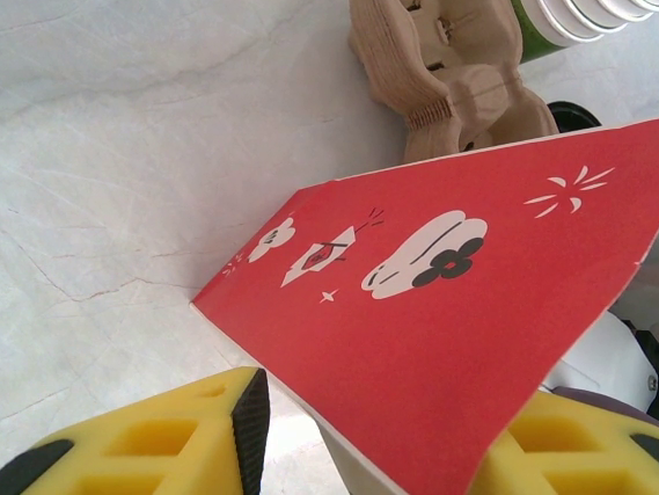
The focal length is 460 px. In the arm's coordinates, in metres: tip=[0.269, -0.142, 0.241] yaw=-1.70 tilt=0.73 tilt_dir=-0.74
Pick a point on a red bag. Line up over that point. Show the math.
Red bag: pixel (468, 334)
Spot straight below the gripper: (349, 390)
Gap right in the image ~ 0.011 m
Gap up in the image ~ 0.013 m
Image right, in the arm's axes = (cos(yaw), sin(yaw)) = (cos(-1.70), sin(-1.70)) = (-0.129, -0.992)
Image up, in the arm's axes = (-sin(yaw), cos(yaw)) = (0.992, -0.129)
Move = gap right * image right + gap up * image up = 0.011 * (-0.129, -0.992) + 0.013 * (0.992, -0.129) = (0.011, -0.013) m
New position = tip + move = (0.269, -0.142) + (0.011, -0.013) = (0.280, -0.155) m
Distance to move = sqrt(0.011**2 + (-0.013)**2) = 0.017 m
Lined up to begin with (within 0.02 m)? 0.017 < 0.02, so yes
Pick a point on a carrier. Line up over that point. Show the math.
Carrier: pixel (445, 55)
Spot straight below the gripper: (349, 390)
Gap right in the image ~ 0.169 m
Gap up in the image ~ 0.185 m
Image right, in the arm's axes = (cos(yaw), sin(yaw)) = (cos(-1.70), sin(-1.70)) = (-0.129, -0.992)
Image up, in the arm's axes = (-sin(yaw), cos(yaw)) = (0.992, -0.129)
Move = gap right * image right + gap up * image up = 0.169 * (-0.129, -0.992) + 0.185 * (0.992, -0.129) = (0.162, -0.192) m
New position = tip + move = (0.269, -0.142) + (0.162, -0.192) = (0.431, -0.334) m
Distance to move = sqrt(0.162**2 + (-0.192)**2) = 0.251 m
Lined up to begin with (within 0.02 m)? 0.251 >= 0.02, so no
